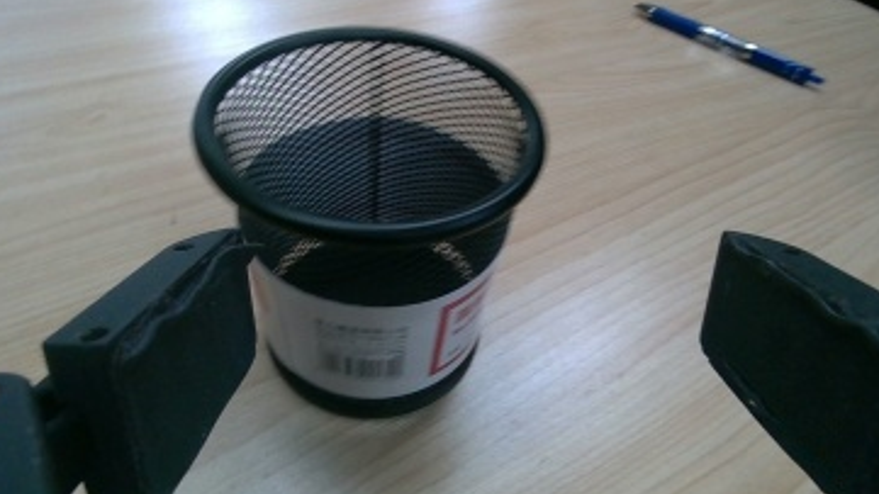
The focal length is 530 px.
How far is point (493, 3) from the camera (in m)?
0.410
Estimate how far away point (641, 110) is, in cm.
33.4
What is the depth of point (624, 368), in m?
0.213
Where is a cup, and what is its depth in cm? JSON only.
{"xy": [383, 108], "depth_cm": 16.8}
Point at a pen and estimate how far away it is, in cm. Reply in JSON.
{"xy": [717, 37], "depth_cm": 39.8}
